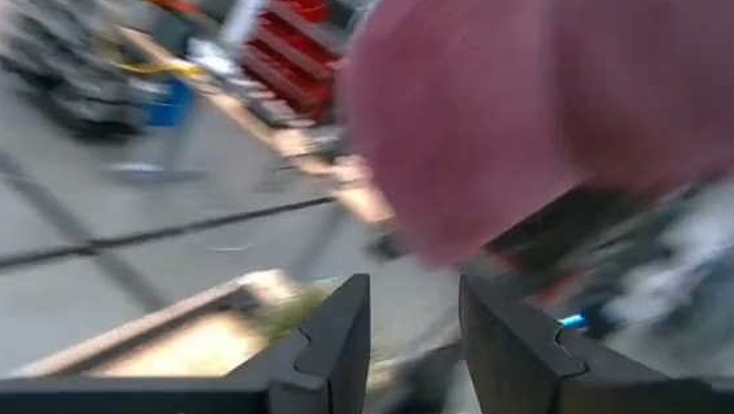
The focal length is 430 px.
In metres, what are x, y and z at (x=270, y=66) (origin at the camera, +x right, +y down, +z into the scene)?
(-1.126, -1.645, 5.083)

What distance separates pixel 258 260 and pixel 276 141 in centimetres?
88.5

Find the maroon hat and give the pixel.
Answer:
(531, 99)

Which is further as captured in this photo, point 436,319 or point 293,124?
point 436,319

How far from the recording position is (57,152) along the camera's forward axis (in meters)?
2.518

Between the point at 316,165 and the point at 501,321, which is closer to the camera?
the point at 501,321

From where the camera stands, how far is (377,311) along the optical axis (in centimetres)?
294.4

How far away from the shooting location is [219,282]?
2.266 meters

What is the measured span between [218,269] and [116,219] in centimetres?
58.4

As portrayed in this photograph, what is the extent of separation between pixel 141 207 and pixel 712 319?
476.6cm

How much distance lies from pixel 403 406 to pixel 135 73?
2.927 m

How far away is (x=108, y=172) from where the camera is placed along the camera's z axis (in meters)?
2.628

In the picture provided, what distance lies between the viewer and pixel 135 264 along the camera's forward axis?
2.047 m

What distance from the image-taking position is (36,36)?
275.7cm

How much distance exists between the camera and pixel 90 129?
2.803m

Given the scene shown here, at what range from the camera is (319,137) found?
8.135 ft

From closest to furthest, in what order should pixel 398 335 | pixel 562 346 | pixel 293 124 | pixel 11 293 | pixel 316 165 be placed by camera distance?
pixel 562 346 < pixel 11 293 < pixel 316 165 < pixel 293 124 < pixel 398 335

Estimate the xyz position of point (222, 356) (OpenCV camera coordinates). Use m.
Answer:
(-0.225, 0.232, 0.658)
